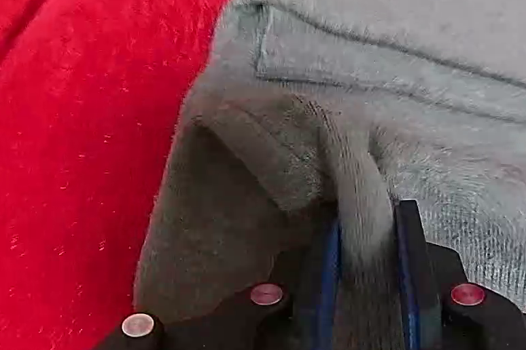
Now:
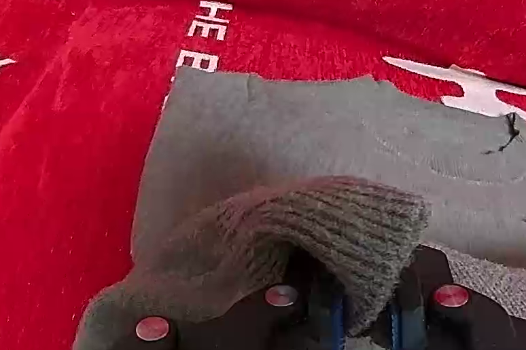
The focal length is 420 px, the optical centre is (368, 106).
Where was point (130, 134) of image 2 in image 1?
out of view
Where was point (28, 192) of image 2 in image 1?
out of view
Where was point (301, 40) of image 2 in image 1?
out of view
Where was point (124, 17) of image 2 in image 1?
out of view
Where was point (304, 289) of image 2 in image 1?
on the gripper
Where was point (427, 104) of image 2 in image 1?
out of view
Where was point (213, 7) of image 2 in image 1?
out of view
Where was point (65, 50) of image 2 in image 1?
out of view
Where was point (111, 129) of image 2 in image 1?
out of view
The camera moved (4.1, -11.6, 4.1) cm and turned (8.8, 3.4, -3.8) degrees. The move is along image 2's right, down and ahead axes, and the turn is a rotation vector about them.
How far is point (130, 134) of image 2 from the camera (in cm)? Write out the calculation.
Match in image 1: out of view, so can't triangulate
Depth ≈ 24.5 cm
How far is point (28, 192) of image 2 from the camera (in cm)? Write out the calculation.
Match in image 1: out of view, so can't triangulate
Depth ≈ 19.2 cm
